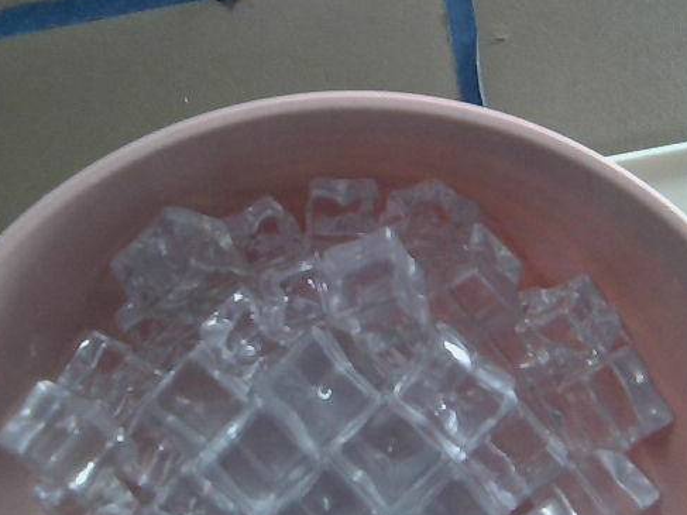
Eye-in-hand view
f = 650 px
### Find which of the surface at [243, 402] and the surface at [670, 198] lies farther from the camera.
The surface at [670, 198].

### I wonder if the surface at [603, 407] is further away from the camera than the surface at [663, 6].
No.

### How far from the camera would you say the surface at [596, 357] is? Report lengths in mm. No need to be exact.
173 millimetres.

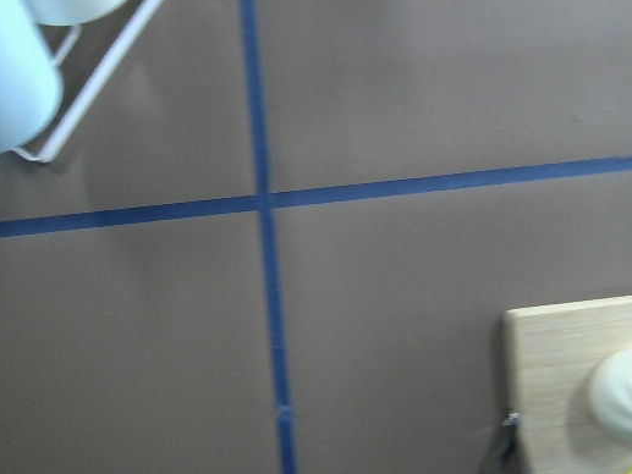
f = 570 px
### How far from the camera would you say the surface at [188, 375] is? Report lengths in mm. No need to be exact.
359 millimetres.

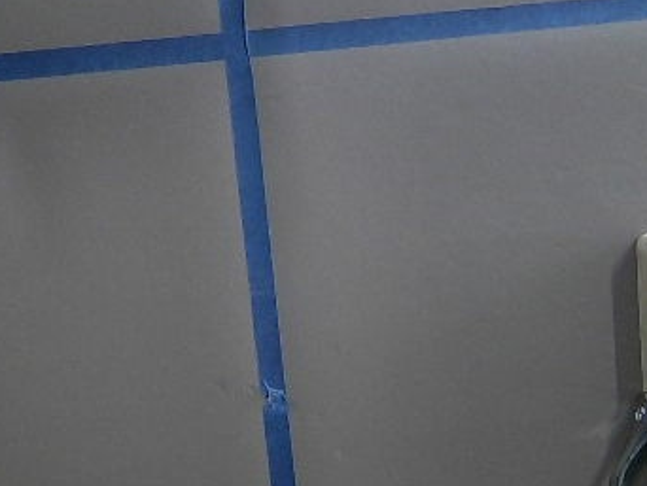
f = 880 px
### How far from the camera would you say the surface at [568, 74] is? Report lengths in mm. No need to be exact.
344 millimetres.

